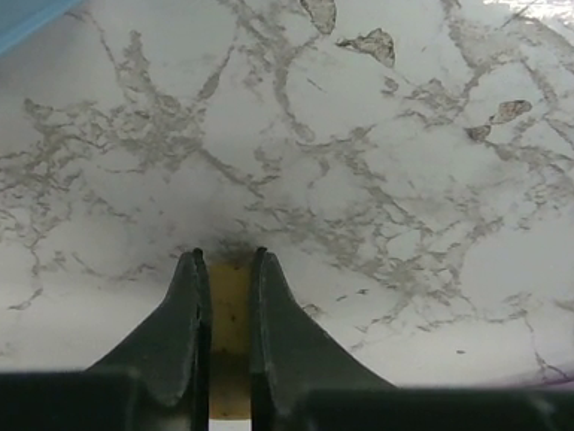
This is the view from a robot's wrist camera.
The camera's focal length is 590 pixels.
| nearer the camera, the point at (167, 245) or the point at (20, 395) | The point at (20, 395) |
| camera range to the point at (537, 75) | 11.6 cm |
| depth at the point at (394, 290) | 15.1 cm |
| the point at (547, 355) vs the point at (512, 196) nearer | The point at (512, 196) |
